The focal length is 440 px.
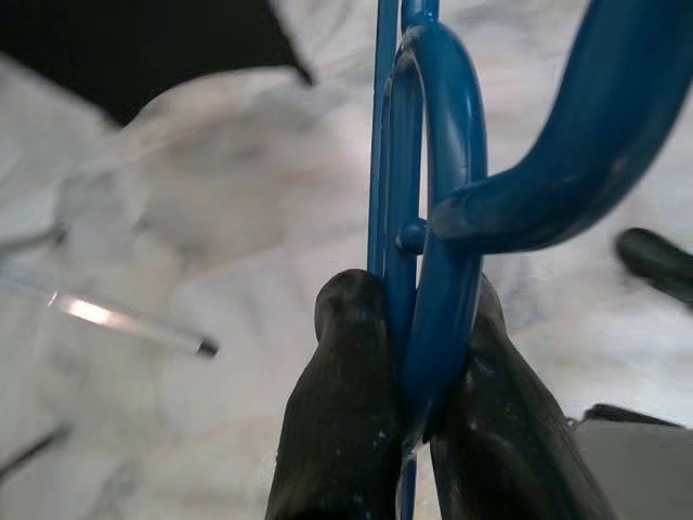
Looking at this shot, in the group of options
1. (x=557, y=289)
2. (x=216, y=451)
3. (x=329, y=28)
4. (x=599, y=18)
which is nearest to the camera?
(x=599, y=18)

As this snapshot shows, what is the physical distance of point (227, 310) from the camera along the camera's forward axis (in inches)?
31.56

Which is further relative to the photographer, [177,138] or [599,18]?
[177,138]

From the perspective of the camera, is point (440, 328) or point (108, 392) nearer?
point (440, 328)

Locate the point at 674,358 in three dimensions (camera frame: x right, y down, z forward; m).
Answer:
(0.462, 0.132, 0.611)

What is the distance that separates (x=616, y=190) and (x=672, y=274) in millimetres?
692

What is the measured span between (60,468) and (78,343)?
9.04 inches

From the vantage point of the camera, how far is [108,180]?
0.902 m

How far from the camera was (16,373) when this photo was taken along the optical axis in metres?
0.857

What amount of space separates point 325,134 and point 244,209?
21.2 cm

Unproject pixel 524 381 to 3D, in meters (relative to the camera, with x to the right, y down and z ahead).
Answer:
(0.026, 0.017, 0.063)

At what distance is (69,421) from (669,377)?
101.4cm

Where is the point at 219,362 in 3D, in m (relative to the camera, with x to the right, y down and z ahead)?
(-0.234, 0.178, 0.787)

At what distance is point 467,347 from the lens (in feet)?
0.211

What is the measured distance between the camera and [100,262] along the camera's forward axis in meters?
0.867

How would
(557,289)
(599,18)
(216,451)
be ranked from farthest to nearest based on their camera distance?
(216,451)
(557,289)
(599,18)

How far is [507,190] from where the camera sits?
6.4cm

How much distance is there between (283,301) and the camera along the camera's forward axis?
0.788m

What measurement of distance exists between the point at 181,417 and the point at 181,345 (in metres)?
0.143

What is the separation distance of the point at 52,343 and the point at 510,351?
3.306ft

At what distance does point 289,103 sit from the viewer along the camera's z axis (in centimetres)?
85.7

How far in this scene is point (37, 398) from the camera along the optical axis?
83.9cm

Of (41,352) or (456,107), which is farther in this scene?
(41,352)
